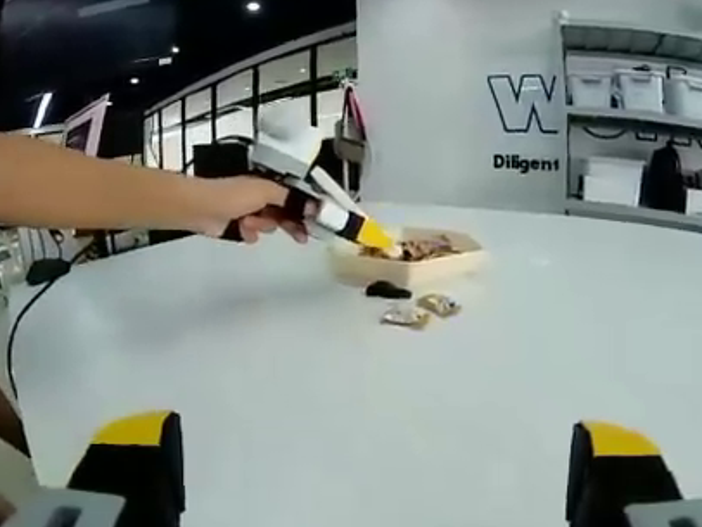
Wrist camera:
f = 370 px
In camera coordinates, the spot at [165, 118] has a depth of 4976 millimetres.
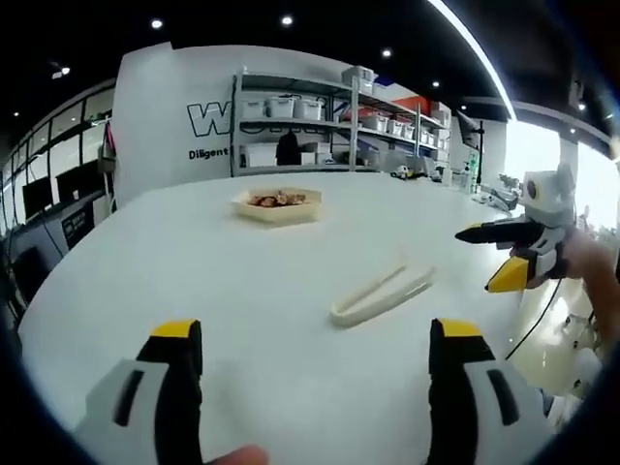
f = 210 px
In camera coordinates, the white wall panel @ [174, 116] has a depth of 1721 millimetres.
